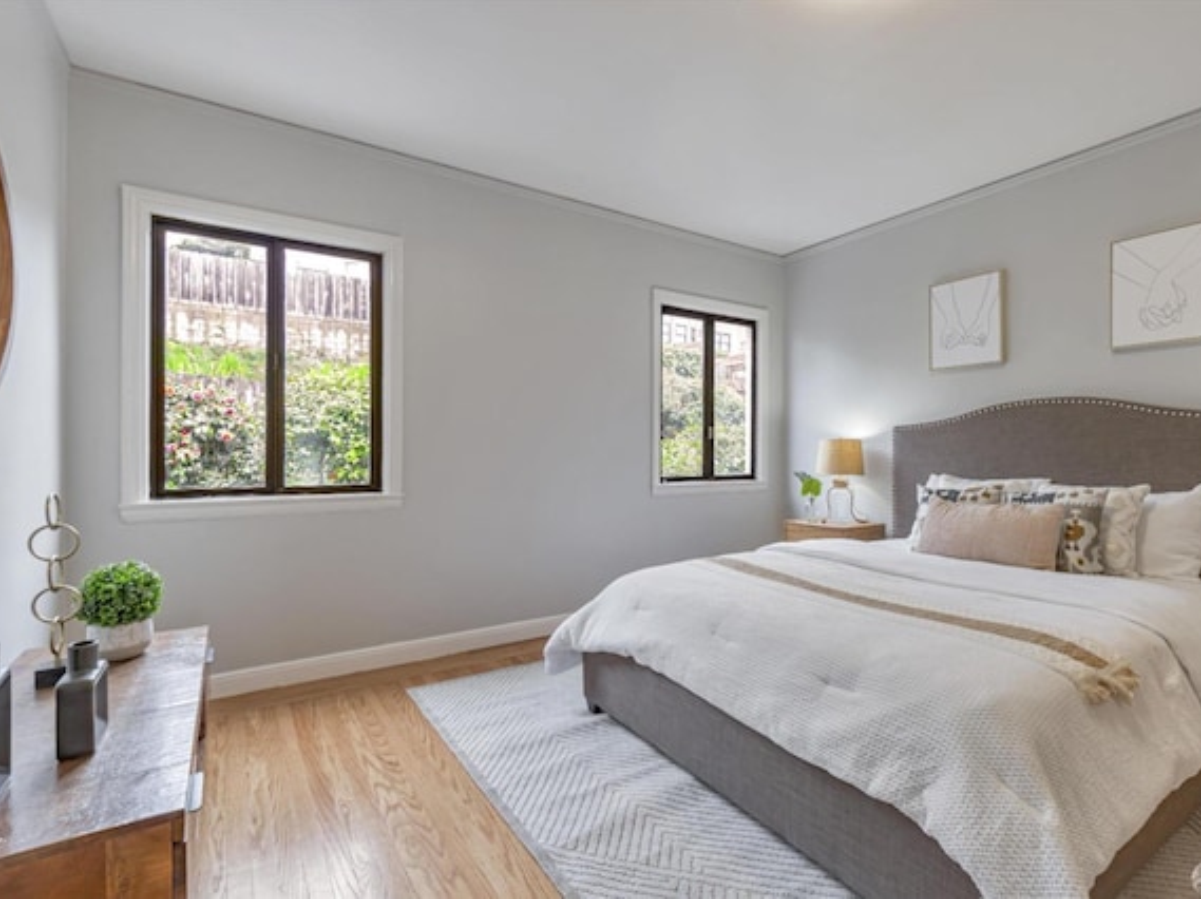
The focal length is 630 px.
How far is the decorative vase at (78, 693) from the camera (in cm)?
114.5
